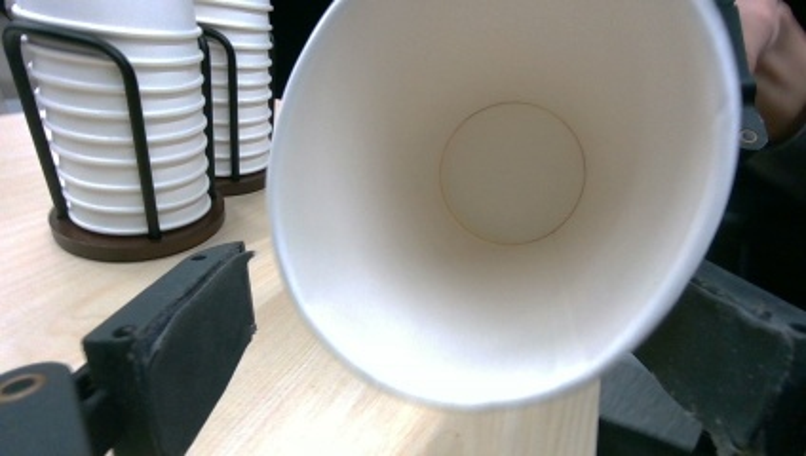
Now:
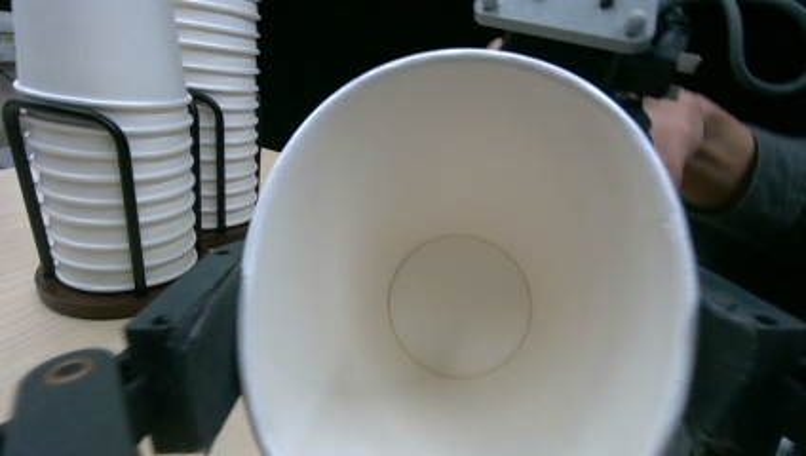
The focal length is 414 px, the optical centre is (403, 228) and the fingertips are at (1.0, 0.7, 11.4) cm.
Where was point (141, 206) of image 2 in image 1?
[152, 145]
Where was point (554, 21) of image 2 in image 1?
out of view
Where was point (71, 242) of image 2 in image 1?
[82, 182]
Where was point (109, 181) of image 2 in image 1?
[117, 117]
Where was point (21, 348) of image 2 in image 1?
[38, 287]
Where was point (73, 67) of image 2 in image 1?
out of view
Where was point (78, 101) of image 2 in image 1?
[81, 27]
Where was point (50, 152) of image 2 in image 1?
[55, 84]
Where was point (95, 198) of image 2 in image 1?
[104, 135]
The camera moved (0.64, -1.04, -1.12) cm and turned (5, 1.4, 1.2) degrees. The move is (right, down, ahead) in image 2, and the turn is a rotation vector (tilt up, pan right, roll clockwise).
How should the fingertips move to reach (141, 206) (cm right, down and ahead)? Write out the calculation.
In image 1: (152, 145)
Lens distortion: small
With the camera's turn undone = (152, 145) rotated by (-5, -1.4, -1.2) degrees = (140, 186)
Parallax in y = 186 - 206 = -20 px
Pixels from centre = 186 - 228 = -42 px
Depth = (focal length * move down - pixels from centre * move ahead) / parallax = (414 * (-1.04) - (-42) * (-1.12)) / (-20) = (-430.56 - 47.04) / (-20) = -477.6 / (-20) = 23.9 cm
Right of the camera = (x - centre x) * depth / focal length = (141 - 403) * 23.9 / 414 = -15.1 cm
Down from the camera = (y - centre y) * depth / focal length = (206 - 228) * 23.9 / 414 = -1.3 cm
Offset = (right, down, depth) - fingertips = (-15.1, -1.3, 23.9) - (1.0, 0.7, 11.4) = (-16.1, -2.0, 12.5) cm
Would closing now pinch that exact spot? no
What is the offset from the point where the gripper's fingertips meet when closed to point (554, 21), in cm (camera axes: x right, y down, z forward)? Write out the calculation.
In image 1: out of view, so can't triangulate
Depth: about 14.2 cm
Right of the camera = (x - centre x) * depth / focal length = (554 - 403) * 14.2 / 414 = 5.2 cm
Down from the camera = (y - centre y) * depth / focal length = (21 - 228) * 14.2 / 414 = -7.1 cm
Offset = (right, down, depth) - fingertips = (5.2, -7.1, 14.2) - (1.0, 0.7, 11.4) = (4.2, -7.8, 2.8) cm
Would closing now pinch that exact spot? no
